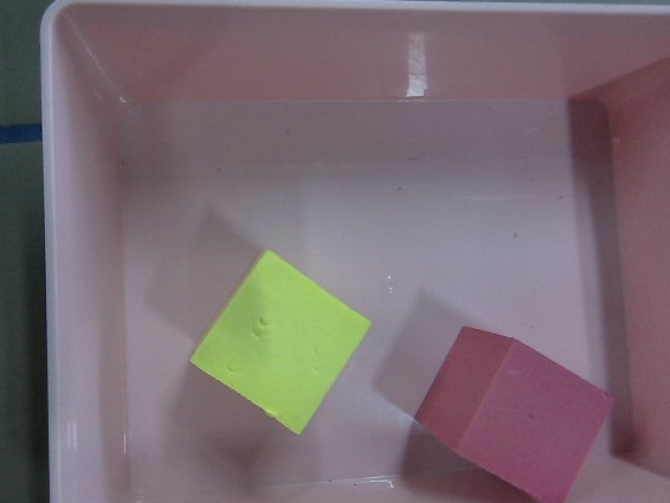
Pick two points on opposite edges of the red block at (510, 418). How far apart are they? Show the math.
Actual span ≈ 6.1 cm
Edges: (483, 466), (545, 358)
Apparent span = √((545 - 483)² + (466 - 358)²) = 125 px
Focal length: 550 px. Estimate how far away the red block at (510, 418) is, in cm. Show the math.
Depth = focal length · actual span / apparent span = 550 · 6.1 / 125 = 26.8 cm
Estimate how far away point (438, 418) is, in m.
0.296
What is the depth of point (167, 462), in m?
0.305
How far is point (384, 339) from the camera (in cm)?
32.4
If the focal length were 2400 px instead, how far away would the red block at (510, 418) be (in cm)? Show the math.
Depth = focal length · actual span / apparent span = 2400 · 6.1 / 125 = 117.1 cm
